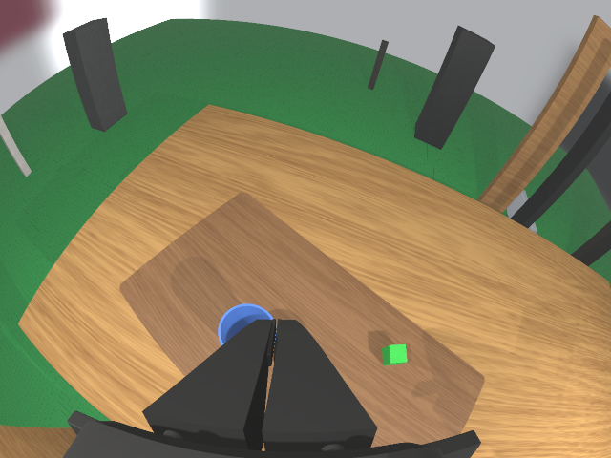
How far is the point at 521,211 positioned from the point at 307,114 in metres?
1.645

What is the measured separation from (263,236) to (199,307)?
0.570 ft

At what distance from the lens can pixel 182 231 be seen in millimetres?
472

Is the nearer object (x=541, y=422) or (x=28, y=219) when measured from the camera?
(x=541, y=422)

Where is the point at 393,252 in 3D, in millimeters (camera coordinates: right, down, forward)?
(174, 46, 513)

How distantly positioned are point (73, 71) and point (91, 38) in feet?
0.953

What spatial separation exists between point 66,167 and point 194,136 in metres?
1.590

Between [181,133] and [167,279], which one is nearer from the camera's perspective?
[167,279]

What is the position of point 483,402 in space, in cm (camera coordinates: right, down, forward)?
(32.7, 31.8, 34.8)

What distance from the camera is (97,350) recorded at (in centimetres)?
31.7

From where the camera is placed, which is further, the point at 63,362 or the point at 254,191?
the point at 254,191

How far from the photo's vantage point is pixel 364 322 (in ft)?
1.385

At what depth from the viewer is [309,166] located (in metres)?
0.620

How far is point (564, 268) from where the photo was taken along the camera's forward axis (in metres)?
0.571

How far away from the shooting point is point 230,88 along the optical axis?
2101mm

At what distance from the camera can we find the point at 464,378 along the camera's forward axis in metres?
0.376

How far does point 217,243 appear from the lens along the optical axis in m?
0.468

